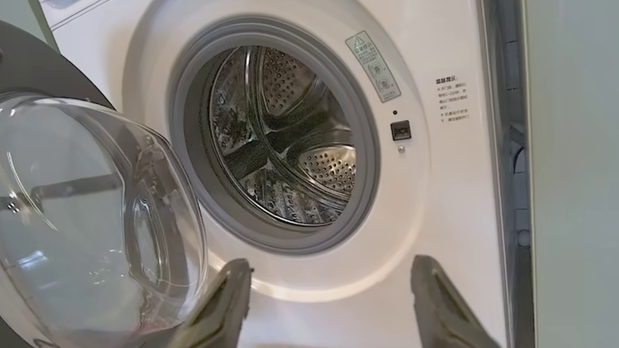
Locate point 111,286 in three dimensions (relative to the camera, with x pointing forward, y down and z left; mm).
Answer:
(389, 111, 195)

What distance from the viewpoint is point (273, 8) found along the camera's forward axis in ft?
1.56

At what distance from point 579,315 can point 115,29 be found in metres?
0.72

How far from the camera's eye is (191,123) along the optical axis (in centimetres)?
63.0

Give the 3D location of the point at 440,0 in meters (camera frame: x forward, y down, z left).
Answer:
(0.388, -0.168, -0.127)

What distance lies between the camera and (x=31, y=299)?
0.34 metres

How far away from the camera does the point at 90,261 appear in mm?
381

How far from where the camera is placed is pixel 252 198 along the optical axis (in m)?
0.71

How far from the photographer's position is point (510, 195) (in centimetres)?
44.8

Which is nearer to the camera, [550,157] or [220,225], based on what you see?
[550,157]

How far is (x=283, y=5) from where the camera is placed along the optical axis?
470 millimetres

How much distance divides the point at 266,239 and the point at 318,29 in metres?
0.33

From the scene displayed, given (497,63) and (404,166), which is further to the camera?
(404,166)

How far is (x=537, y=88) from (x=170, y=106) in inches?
19.06

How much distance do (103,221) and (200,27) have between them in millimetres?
278

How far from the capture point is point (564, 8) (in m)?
0.36

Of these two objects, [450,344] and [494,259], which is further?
[494,259]
